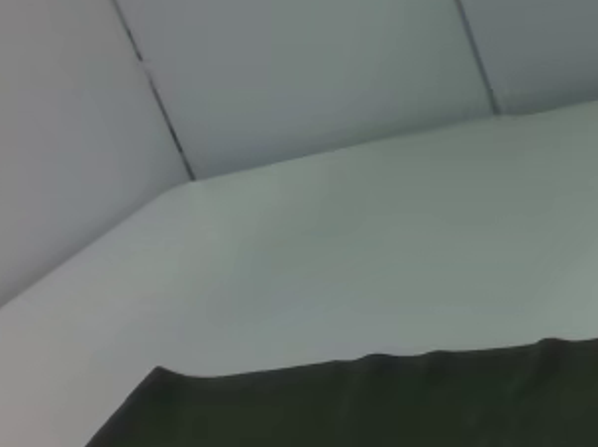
Query: Distance of the point at (402, 175) from the lens?
Result: 39.8 inches
Query: What's the distance from my viewpoint to the point at (242, 32)?
Result: 46.3 inches
Query: Tell me the distance from the camera to the point at (28, 297).
Result: 44.1 inches
Query: Judging by depth only, is the point at (72, 240) nearer to the viewer than the point at (331, 262)? Answer yes or no.
Result: no
Query: what is distance of the point at (218, 6) to the camera
Result: 46.4 inches
Query: How far into the scene is the point at (359, 384), counting from the camera?
Result: 25.9 inches
Query: Estimate the distance that separates the point at (28, 297) and the point at (331, 262).
Result: 14.3 inches
Query: distance from the point at (72, 240) to the point at (242, 32)?
Result: 10.3 inches
